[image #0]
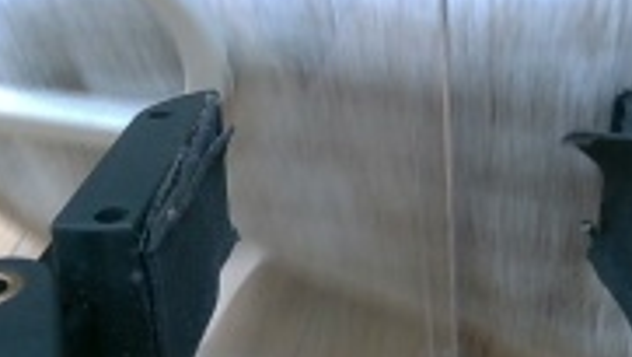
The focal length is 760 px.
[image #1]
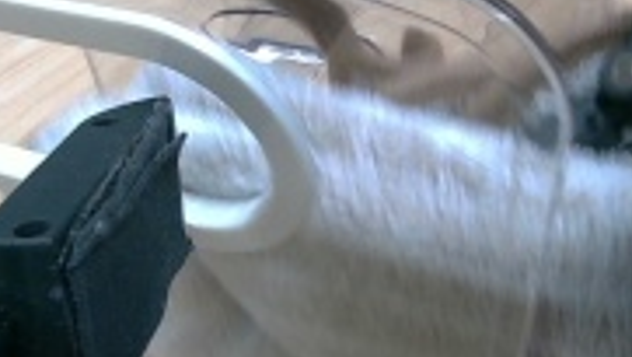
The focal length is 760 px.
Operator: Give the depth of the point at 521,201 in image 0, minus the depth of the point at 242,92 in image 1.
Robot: 2.3 centimeters
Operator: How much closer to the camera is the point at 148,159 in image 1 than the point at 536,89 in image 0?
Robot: 2.4 centimeters
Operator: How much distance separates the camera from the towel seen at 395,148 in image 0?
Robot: around 12.8 centimeters
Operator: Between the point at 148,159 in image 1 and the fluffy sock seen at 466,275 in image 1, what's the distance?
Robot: around 5.6 centimeters
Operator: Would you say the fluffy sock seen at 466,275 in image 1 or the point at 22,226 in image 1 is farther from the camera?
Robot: the fluffy sock seen at 466,275 in image 1
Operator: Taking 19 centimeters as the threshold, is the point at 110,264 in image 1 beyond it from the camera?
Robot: no
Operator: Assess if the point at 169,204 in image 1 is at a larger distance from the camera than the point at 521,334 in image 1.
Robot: no
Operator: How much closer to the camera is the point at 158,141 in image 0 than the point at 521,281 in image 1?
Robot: 3.2 centimeters
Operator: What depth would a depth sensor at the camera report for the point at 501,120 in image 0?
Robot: around 11.8 centimeters
